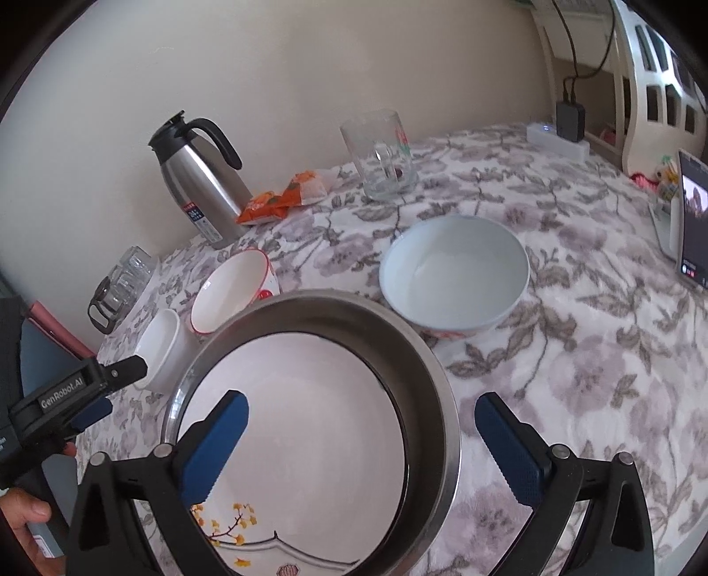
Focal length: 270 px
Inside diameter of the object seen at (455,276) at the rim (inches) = 4.2
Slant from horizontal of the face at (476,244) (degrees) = 43
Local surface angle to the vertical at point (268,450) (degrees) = 84
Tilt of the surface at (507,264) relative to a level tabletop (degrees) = 48
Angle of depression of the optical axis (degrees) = 45
